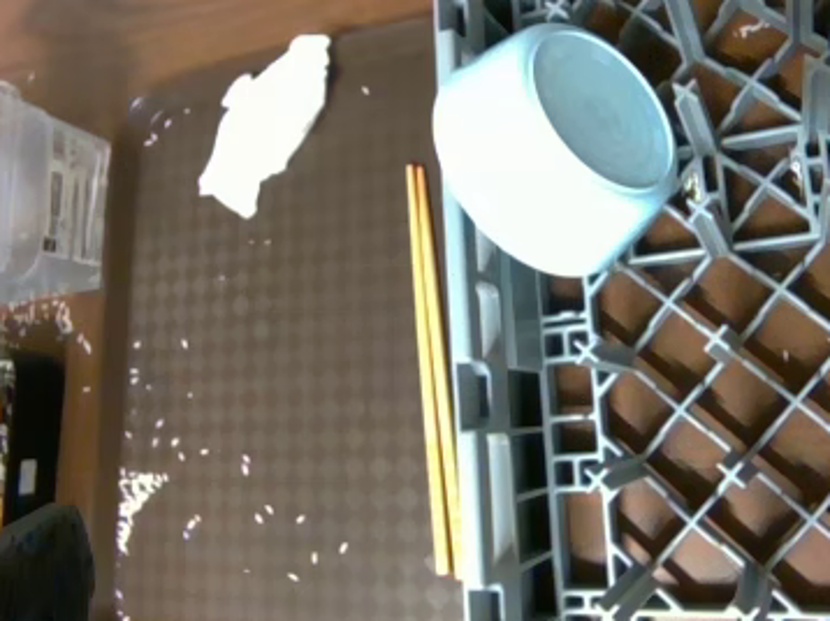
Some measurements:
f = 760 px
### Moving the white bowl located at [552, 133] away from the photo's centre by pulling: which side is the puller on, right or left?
right

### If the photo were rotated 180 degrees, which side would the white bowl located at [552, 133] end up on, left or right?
left

